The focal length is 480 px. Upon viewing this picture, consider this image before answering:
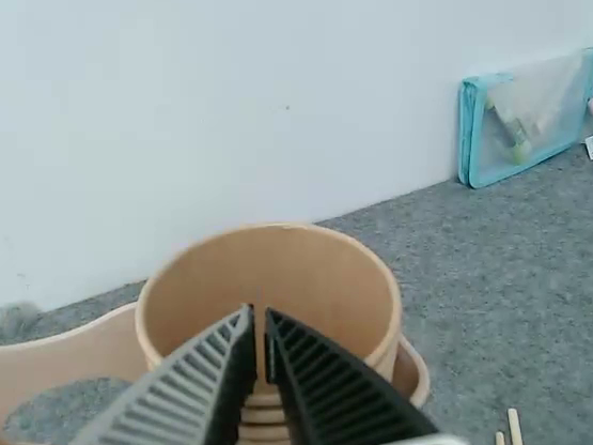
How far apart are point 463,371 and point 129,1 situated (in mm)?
357

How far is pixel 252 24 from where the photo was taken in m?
0.392

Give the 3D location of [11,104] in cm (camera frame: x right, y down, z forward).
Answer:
(-20.0, -8.3, 34.4)

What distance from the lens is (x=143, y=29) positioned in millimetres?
357

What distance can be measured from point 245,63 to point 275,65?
2.8cm

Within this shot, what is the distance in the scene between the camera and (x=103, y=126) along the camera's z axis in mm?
377

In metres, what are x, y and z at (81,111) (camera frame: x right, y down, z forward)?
(-0.160, -0.082, 0.366)

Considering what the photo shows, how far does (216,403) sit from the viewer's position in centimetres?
9.1

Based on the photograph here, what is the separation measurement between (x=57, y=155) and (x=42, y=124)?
25 mm

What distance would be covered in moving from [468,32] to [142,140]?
34.7cm

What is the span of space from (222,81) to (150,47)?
0.208ft

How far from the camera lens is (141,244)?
43.5 cm

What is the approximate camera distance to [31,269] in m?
0.397

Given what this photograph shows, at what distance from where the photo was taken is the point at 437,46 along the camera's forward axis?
495mm

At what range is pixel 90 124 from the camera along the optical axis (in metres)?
0.373

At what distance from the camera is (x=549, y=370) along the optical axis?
14.00 inches

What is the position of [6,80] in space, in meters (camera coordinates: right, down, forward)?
(-0.197, -0.096, 0.335)

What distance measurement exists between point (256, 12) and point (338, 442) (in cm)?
37.1
